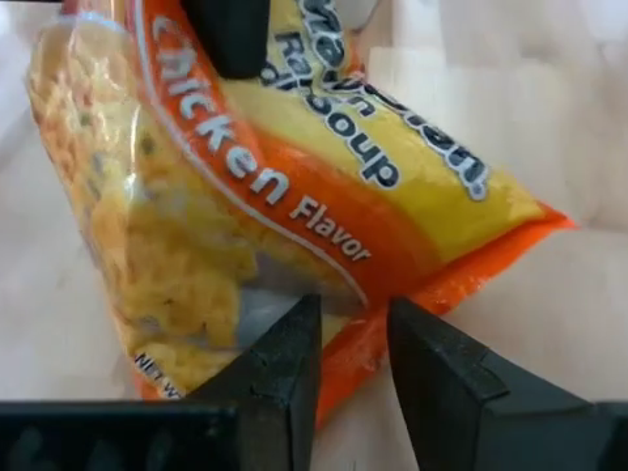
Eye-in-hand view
For alignment with the red-and-yellow noodle packet, how much vertical motion in the tool frame does the gripper need? No need to be exact. You need 4 centimeters up.
The red-and-yellow noodle packet right of the gripper? (yes/no) no
